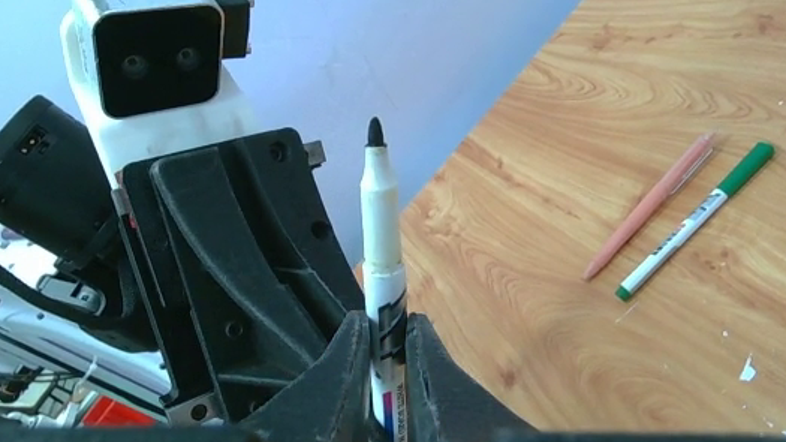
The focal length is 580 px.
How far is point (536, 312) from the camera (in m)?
0.475
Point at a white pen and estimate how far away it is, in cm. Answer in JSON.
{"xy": [384, 270], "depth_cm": 13.3}
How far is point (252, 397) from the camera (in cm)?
20.1
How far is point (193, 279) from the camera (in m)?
0.191
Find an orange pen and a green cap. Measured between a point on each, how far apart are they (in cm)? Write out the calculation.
Orange pen: at (683, 170), depth: about 42.9 cm
Green cap: at (762, 153), depth: about 38.8 cm
Difference in the image plane: about 3.4 cm
Depth difference = 42.9 - 38.8 = 4.1 cm
Total distance = sqrt(difference in the image plane^2 + depth difference^2) = sqrt(3.4^2 + 4.1^2) = 5.3 cm
